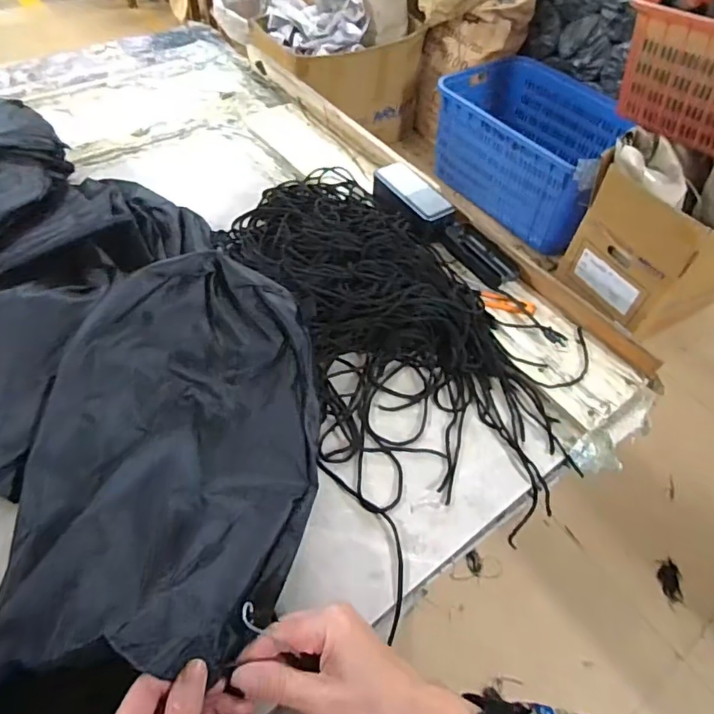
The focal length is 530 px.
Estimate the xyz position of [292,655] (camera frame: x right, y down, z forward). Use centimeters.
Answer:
(-4.2, 19.5, 37.0)

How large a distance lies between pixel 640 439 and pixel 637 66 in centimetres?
93.1

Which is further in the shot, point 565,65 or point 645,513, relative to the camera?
point 565,65

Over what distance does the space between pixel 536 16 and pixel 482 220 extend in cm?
75.4

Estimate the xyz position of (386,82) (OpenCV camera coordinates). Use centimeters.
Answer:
(9.7, -89.4, 163.8)

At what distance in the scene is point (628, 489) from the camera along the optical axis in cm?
124.3

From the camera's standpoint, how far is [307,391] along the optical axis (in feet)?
1.77

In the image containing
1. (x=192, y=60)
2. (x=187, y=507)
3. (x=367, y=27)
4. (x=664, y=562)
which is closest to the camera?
(x=187, y=507)

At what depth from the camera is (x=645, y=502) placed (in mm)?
1236

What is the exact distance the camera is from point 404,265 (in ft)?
2.06

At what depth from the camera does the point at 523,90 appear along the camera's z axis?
180.0 cm

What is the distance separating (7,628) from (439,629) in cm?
88.2

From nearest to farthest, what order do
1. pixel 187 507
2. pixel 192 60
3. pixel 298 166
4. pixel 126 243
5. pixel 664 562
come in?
1. pixel 187 507
2. pixel 126 243
3. pixel 298 166
4. pixel 192 60
5. pixel 664 562

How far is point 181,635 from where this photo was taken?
0.35 m

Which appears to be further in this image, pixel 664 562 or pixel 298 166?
pixel 664 562

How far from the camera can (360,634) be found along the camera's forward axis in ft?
1.17

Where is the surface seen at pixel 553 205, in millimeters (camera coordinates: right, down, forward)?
(592, -461, 1560)

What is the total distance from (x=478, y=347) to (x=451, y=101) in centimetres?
132.0

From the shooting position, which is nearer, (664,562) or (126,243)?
(126,243)

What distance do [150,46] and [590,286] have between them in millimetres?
1274

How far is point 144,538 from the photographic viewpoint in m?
0.45

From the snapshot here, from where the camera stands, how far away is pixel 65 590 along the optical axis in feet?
1.38

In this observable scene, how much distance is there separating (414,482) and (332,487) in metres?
0.08
